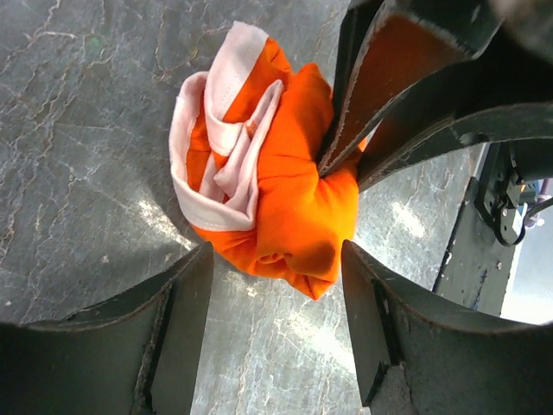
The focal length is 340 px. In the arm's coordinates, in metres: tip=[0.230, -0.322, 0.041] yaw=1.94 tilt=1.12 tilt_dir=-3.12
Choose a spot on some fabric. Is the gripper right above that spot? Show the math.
Fabric: pixel (252, 118)
Spot straight below the gripper: (277, 251)
Offset right in the image ≈ -0.008 m
Offset up in the image ≈ 0.062 m
Image right, in the arm's axes = (cos(yaw), sin(yaw)) = (cos(1.94), sin(1.94)) = (-0.361, 0.933)
Image up, in the arm's axes = (-sin(yaw), cos(yaw)) = (-0.933, -0.361)
Move = offset right × image right + offset up × image up = -0.008 × (-0.361, 0.933) + 0.062 × (-0.933, -0.361) = (-0.055, -0.030) m
Target = tip + move = (0.230, -0.322) + (-0.055, -0.030) = (0.175, -0.352) m
Length of the move = √((-0.055)² + (-0.030)²) = 0.063 m
Lined up (within 0.02 m)? 0.063 ≥ 0.02, so no
